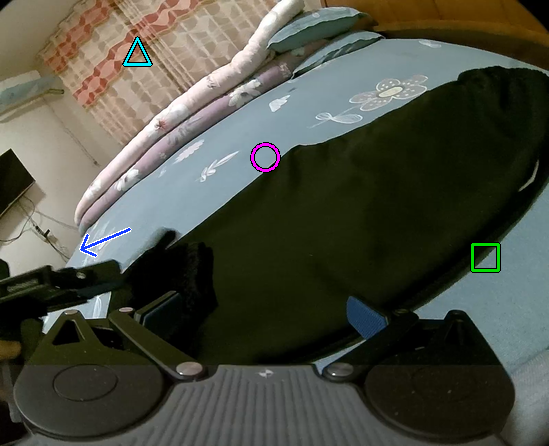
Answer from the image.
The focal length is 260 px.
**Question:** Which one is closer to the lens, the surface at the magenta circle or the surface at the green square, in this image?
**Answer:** the surface at the green square

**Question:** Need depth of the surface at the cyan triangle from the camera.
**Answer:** 180.9 cm

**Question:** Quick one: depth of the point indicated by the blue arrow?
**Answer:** 104.8 cm

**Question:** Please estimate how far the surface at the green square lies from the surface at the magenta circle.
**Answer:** 38.4 cm

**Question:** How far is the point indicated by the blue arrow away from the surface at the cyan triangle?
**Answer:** 207.6 cm

